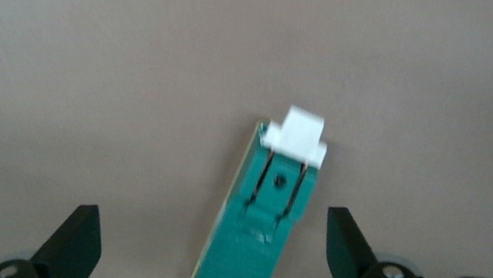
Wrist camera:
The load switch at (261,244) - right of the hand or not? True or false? True
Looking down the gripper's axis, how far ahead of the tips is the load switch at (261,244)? 3.1 in
